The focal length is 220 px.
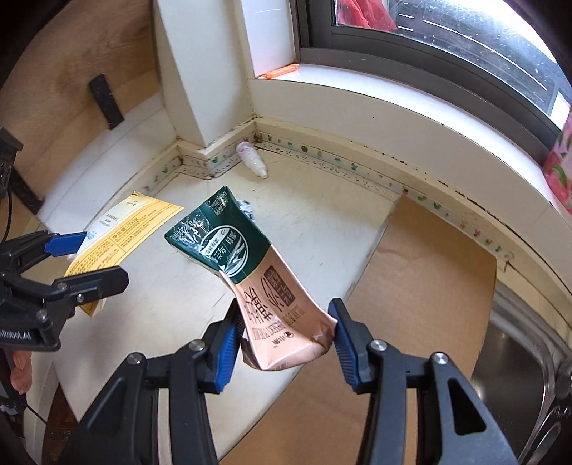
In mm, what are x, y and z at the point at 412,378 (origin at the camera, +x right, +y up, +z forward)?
(47, -49, 60)

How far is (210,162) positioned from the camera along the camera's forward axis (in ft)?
0.950

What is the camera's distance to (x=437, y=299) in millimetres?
178

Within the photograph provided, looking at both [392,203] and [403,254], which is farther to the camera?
[392,203]

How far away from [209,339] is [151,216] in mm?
107

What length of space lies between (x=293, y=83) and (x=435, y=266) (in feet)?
0.924

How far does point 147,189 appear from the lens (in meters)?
0.302

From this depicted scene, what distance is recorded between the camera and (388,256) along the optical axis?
20.7 centimetres

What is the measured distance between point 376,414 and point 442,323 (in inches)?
7.09

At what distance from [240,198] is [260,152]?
0.336 ft

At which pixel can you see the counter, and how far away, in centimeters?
[315,222], 24.6 centimeters

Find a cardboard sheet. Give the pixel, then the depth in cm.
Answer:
(411, 315), 17.4 cm

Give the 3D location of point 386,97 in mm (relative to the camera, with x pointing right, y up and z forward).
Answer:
(117, 173, 192)

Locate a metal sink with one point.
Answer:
(529,358)

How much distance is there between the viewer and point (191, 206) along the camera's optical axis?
0.280 m

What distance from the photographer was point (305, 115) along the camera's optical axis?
264mm

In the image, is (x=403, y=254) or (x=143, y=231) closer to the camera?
(x=143, y=231)

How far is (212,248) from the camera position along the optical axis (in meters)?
0.114

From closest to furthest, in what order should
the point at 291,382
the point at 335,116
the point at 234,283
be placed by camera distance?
the point at 234,283, the point at 291,382, the point at 335,116

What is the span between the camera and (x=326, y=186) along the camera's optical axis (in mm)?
274
